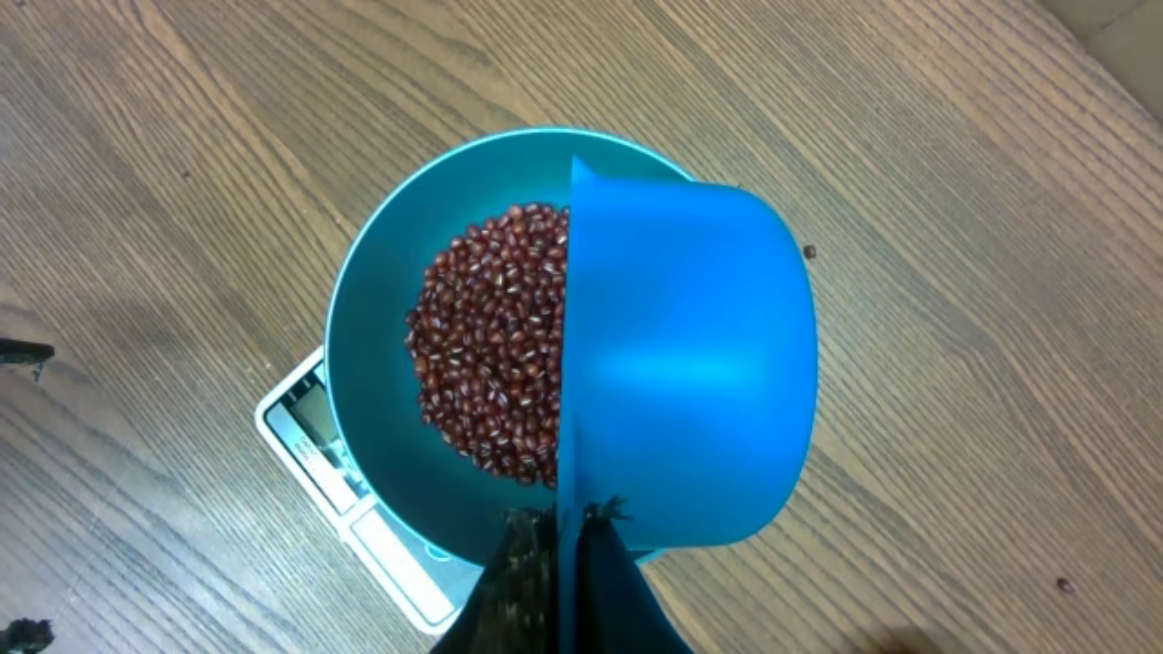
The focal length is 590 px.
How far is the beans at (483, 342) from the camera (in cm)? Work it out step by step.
Physical size ≈ 10.9 cm
Edges: (478, 466), (490, 219)
Size in the image = √((490 − 478)² + (466 − 219)²) = 247 px
Distance = focal length × physical size / size in the image = 590 × 10.9 / 247 = 26.0 cm
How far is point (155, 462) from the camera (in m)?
0.318
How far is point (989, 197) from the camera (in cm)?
31.9
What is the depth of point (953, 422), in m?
0.313
